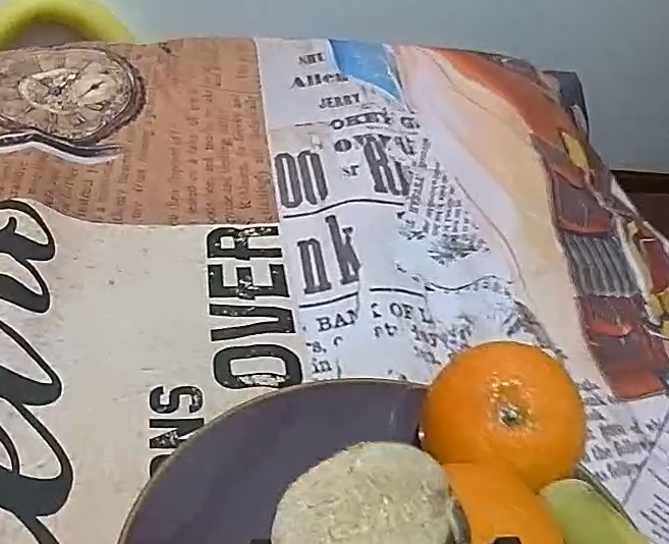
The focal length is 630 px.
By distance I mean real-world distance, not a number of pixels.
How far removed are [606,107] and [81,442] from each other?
1724 mm

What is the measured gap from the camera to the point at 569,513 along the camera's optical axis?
0.613 feet

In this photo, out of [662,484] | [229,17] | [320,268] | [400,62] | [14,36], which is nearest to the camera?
[662,484]

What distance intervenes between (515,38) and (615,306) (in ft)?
4.054

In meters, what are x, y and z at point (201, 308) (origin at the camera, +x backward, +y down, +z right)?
(-0.303, 0.016, -0.065)

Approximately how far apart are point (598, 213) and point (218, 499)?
0.333 metres

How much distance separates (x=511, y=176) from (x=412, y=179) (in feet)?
0.222

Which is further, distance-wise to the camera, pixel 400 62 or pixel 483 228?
pixel 400 62

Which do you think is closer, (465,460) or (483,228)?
(465,460)

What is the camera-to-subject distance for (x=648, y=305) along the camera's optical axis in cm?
35.4

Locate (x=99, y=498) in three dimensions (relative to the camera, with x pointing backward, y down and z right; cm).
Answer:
(-21.1, 8.0, -8.9)

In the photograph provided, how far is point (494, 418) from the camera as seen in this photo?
0.204 m

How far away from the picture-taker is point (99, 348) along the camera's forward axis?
0.889ft

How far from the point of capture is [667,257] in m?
0.405

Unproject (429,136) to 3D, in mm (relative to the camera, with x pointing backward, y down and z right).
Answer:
(-437, -98, 65)

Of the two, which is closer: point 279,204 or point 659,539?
point 659,539

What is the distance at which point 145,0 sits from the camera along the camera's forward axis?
1.083 metres

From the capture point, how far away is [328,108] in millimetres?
454

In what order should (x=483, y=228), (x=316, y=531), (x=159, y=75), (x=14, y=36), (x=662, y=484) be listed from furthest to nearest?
1. (x=14, y=36)
2. (x=159, y=75)
3. (x=483, y=228)
4. (x=662, y=484)
5. (x=316, y=531)

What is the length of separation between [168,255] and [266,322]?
0.071 m

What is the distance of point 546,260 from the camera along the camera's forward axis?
14.09 inches

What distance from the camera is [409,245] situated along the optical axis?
355 mm

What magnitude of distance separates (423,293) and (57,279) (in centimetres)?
18.8
